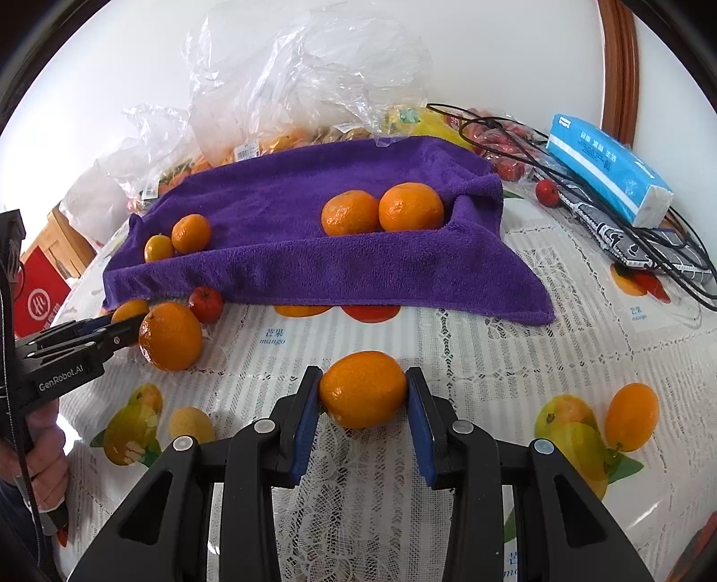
| the spot at (492, 164) camera depth | 240 mm |
| the spot at (428, 323) camera distance | 148 mm |
| more remote of the spot at (393, 293) and the spot at (271, 172) | the spot at (271, 172) |
| real distance the spot at (429, 134) to the spot at (290, 121) | 193 mm |
| more distant: the spot at (429, 134) or the spot at (504, 390) | the spot at (429, 134) |
